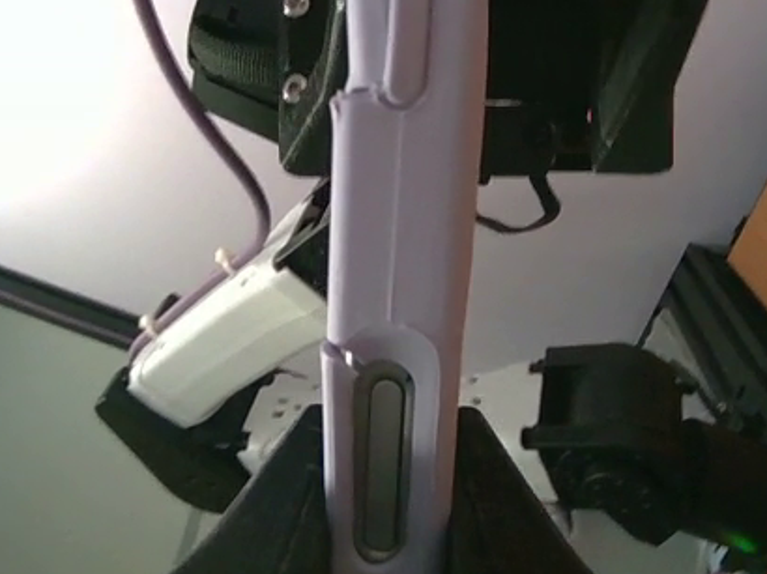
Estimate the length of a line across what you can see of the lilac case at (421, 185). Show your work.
Physical span ≈ 1.3 cm
Edge pixels: (333, 177), (475, 190)
Span in pixels = √((475 − 333)² + (190 − 177)²) = 143 px
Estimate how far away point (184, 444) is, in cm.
45.6
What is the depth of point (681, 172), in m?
0.668
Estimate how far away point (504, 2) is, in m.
0.192
